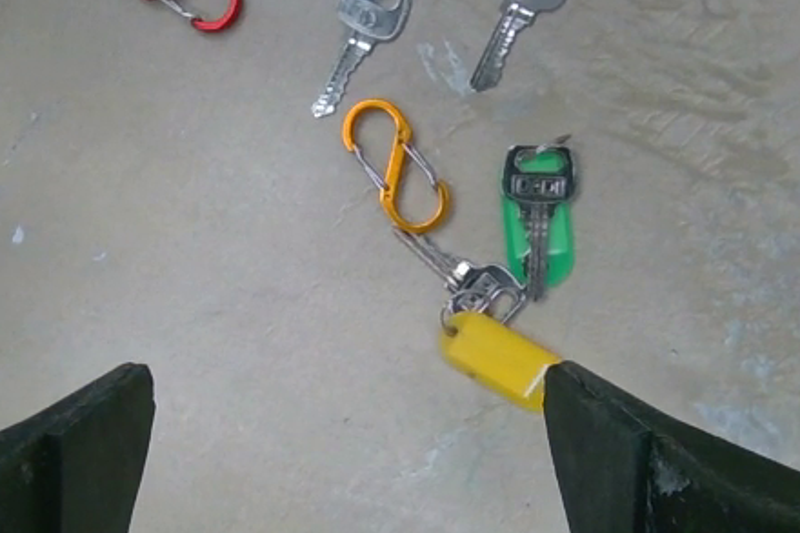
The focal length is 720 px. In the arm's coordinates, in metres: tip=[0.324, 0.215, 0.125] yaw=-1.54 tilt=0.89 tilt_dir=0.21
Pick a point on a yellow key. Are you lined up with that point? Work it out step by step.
Yellow key: pixel (491, 353)
Spot straight below the gripper: (414, 336)
Offset right in the picture: about 0.028 m
Offset up in the picture: about -0.005 m
Picture right, in the arm's axes = (cos(yaw), sin(yaw)) = (cos(-1.54), sin(-1.54)) = (0.031, -1.000)
Picture up, in the arm's axes = (-sin(yaw), cos(yaw)) = (1.000, 0.031)
Move = offset right * picture right + offset up * picture up = 0.028 * (0.031, -1.000) + (-0.005) * (1.000, 0.031) = (-0.004, -0.028) m
New position = tip + move = (0.324, 0.215) + (-0.004, -0.028) = (0.320, 0.187) m
Distance to move = sqrt((-0.004)^2 + (-0.028)^2) = 0.028 m
Lined up (within 0.02 m)? 0.028 >= 0.02, so no
